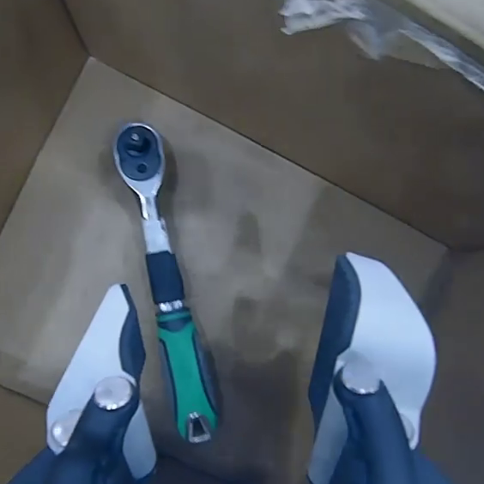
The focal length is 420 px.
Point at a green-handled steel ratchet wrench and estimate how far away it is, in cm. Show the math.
Location: (141, 156)
Edges: (132, 124), (203, 441)
Apparent size = sqrt((203 - 132)**2 + (441 - 124)**2) = 325 px
True size ~ 19.9 cm
Distance from the camera = focal length * true size / apparent size = 420 * 19.9 / 325 = 25.7 cm
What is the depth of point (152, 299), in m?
0.272
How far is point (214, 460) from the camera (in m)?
0.280
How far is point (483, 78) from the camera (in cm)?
14.0
